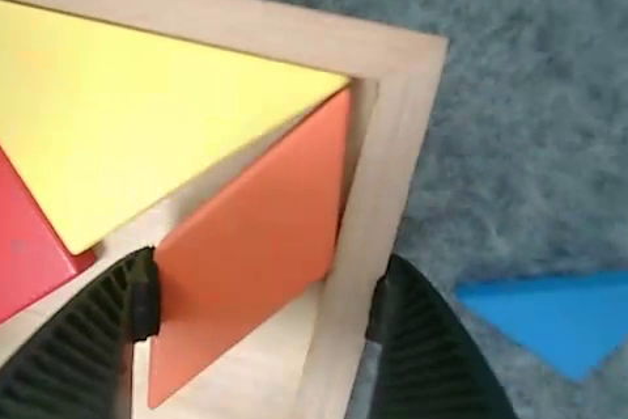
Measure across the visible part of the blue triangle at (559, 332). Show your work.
True size ≈ 2.3 cm
Edge pixels: (556, 275), (562, 373)
Size in pixels = sqrt((562 - 556)^2 + (373 - 275)^2) = 98 px
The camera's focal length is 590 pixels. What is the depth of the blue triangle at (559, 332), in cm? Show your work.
Distance from the camera = focal length * true size / size in pixels = 590 * 2.3 / 98 = 13.8 cm
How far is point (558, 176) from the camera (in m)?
0.136
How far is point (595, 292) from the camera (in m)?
0.133
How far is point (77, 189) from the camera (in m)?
0.128
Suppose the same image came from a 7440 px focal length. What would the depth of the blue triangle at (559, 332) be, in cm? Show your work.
Distance from the camera = focal length * true size / size in pixels = 7440 * 2.3 / 98 = 174.6 cm
